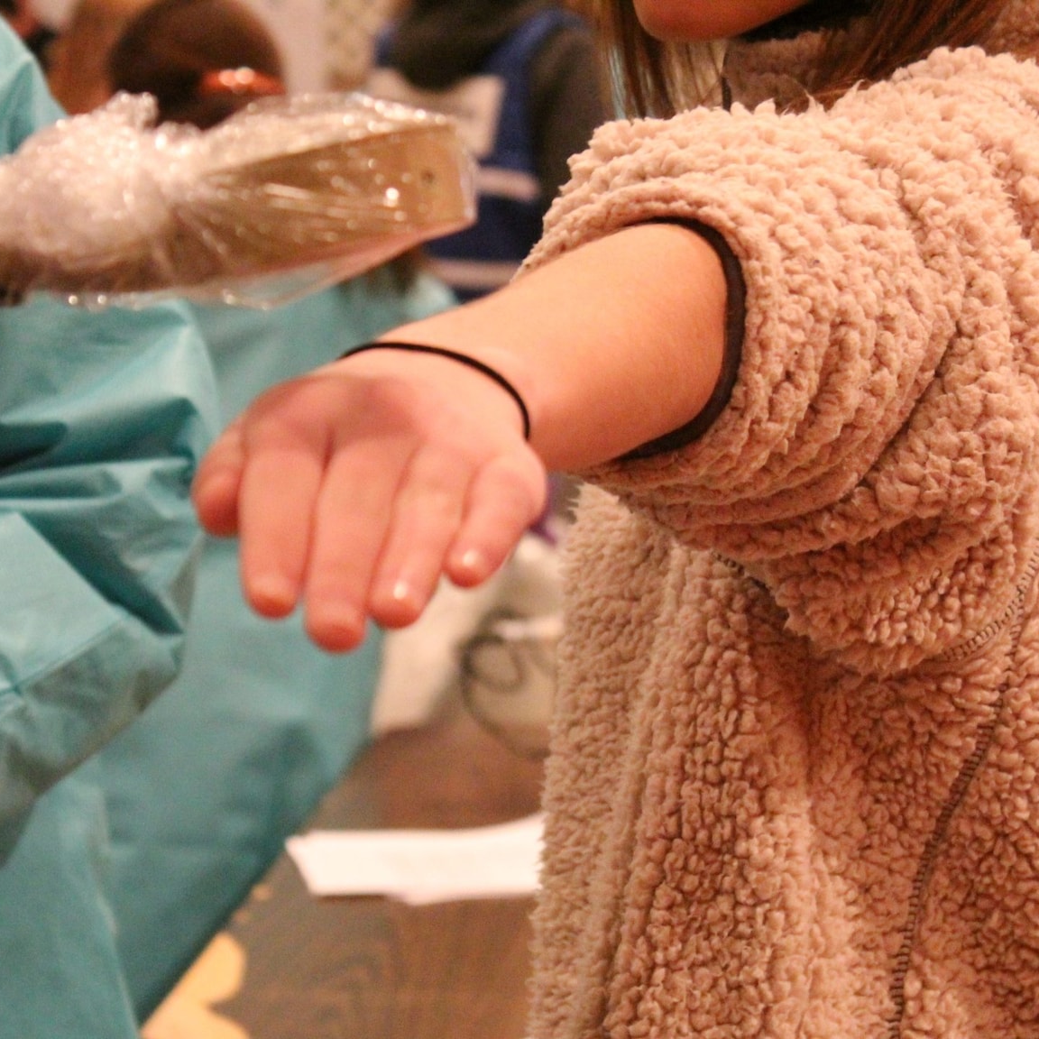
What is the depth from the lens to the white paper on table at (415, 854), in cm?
270.5
